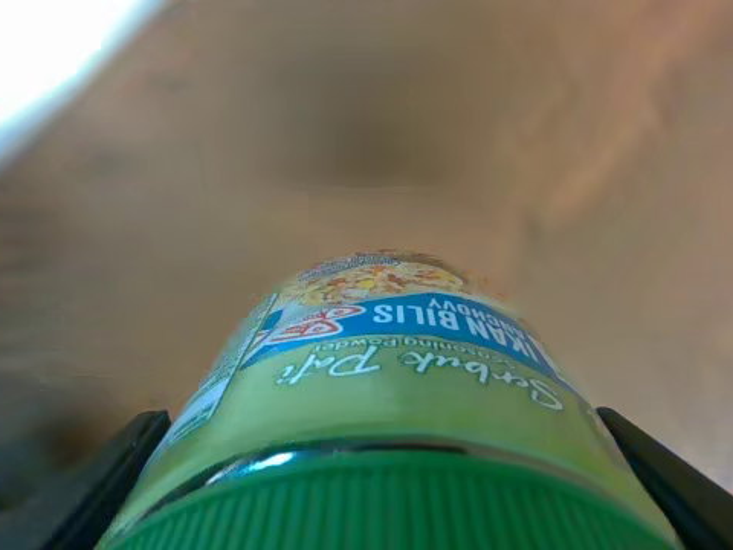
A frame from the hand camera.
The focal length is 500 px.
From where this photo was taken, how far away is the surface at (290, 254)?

Roughly 334mm.

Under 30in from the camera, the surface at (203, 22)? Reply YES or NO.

YES

